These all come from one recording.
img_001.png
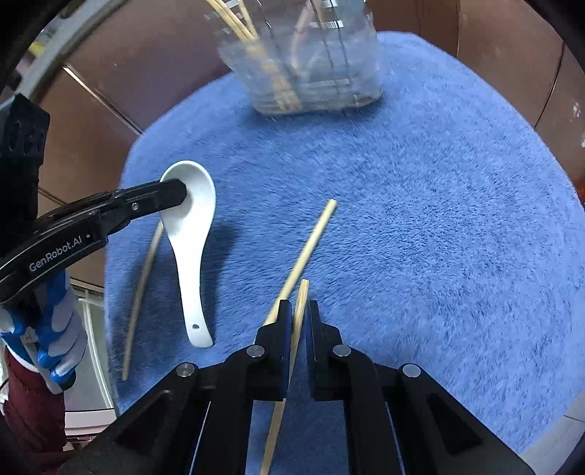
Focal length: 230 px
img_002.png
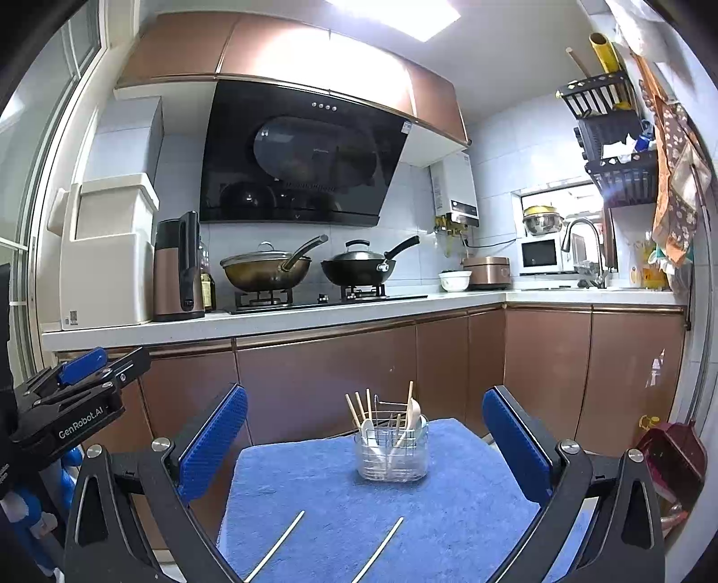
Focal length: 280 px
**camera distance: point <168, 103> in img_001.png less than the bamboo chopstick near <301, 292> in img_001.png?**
no

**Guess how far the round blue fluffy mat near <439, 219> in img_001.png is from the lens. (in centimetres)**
roughly 13.2 centimeters

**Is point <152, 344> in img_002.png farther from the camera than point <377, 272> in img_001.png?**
yes

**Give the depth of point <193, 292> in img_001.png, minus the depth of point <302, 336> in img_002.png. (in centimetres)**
-55.4 centimeters

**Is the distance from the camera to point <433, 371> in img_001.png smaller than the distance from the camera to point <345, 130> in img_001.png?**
yes

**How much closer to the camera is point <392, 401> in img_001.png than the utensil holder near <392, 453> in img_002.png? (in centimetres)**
41.0 centimeters

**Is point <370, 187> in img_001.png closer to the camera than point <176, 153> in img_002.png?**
yes

